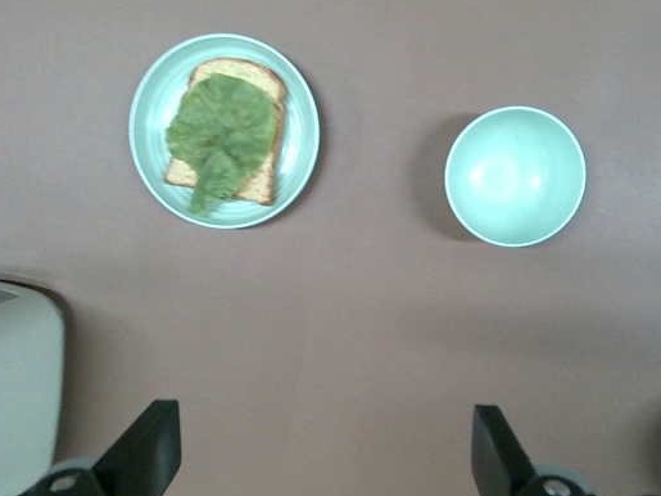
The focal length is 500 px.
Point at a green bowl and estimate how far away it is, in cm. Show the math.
Pixel: (515, 166)
Opposite edges: (446, 176), (585, 176)
Apparent size = 585 - 446 = 139 px
True size ≈ 13.4 cm
Depth = focal length × true size / apparent size = 500 × 13.4 / 139 = 48.2 cm
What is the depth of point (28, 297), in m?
0.529
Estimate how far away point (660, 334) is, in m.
0.543
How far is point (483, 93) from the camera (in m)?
0.525
